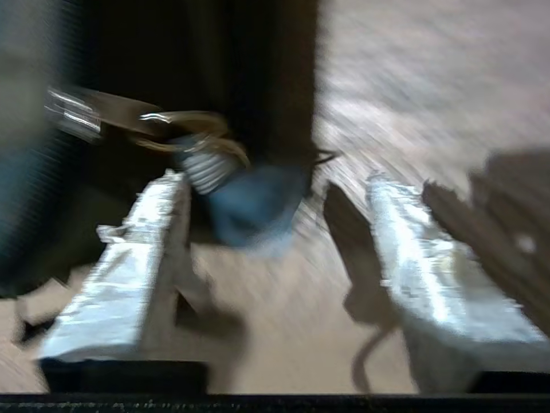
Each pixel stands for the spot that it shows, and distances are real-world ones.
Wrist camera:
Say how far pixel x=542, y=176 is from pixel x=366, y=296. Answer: 11.3cm
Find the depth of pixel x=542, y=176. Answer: 19.8cm
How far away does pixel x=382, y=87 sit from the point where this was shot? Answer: 22.6cm
